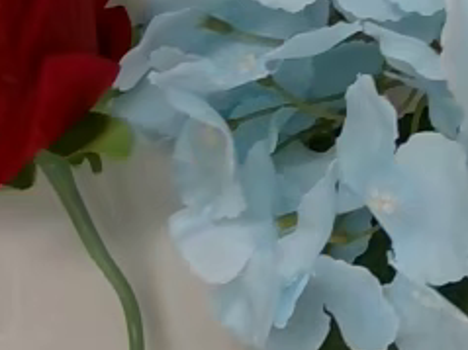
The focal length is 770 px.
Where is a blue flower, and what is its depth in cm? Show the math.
Location: (425, 204)
Endpoints: (366, 206), (459, 147)
Size in the image = sqrt((459 - 366)^2 + (206 - 147)^2) = 110 px
Physical size ≈ 2.4 cm
Distance from the camera = focal length * physical size / size in the image = 770 * 2.4 / 110 = 16.8 cm
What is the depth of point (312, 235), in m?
0.179
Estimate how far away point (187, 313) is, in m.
0.242
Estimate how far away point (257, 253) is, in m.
0.183
